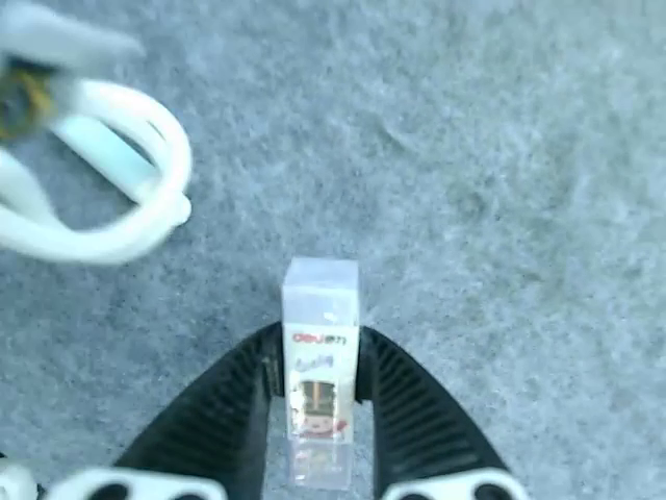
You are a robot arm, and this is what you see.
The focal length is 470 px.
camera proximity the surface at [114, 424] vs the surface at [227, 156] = surface at [227, 156]
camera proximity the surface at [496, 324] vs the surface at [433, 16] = surface at [433, 16]
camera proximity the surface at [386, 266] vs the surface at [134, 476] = surface at [134, 476]
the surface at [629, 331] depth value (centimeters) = 19.2
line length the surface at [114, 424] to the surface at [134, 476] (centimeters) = 16.1
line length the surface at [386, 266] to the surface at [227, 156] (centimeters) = 7.5
